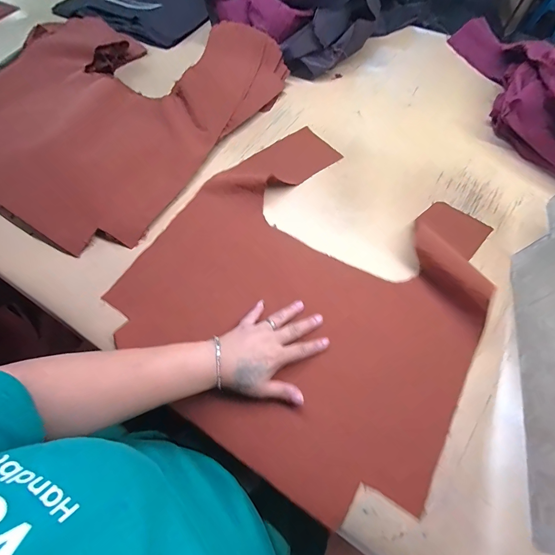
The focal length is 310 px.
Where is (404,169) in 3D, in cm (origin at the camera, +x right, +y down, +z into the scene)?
(21.2, -18.1, 53.1)

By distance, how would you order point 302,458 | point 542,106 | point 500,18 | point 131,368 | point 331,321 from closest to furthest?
point 131,368
point 302,458
point 331,321
point 542,106
point 500,18

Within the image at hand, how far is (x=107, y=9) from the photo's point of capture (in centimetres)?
81.7

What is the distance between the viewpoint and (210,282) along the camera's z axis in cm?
44.6

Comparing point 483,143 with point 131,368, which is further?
point 483,143

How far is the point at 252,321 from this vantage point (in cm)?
39.4

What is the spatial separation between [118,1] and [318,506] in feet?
3.799

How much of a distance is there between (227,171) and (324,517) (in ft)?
1.667

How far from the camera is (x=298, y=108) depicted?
610 mm

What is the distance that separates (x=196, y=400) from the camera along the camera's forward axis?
0.342 m

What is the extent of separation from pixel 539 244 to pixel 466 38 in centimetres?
53.8

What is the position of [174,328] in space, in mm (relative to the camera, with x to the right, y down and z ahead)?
(-141, 69, 412)

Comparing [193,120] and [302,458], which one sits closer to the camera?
[302,458]

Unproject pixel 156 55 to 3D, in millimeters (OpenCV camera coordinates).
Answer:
(-279, -506, 712)

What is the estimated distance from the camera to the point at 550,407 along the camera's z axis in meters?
0.303

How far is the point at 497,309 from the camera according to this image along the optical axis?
41.2 centimetres

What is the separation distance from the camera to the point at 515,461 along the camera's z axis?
32.8 centimetres

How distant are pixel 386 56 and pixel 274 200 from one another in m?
0.472

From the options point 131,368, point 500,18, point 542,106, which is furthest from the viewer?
point 500,18

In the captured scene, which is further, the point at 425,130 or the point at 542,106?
the point at 425,130

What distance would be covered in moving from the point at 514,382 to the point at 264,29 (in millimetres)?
699

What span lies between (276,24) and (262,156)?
10.37 inches

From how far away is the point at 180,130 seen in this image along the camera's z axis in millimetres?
529
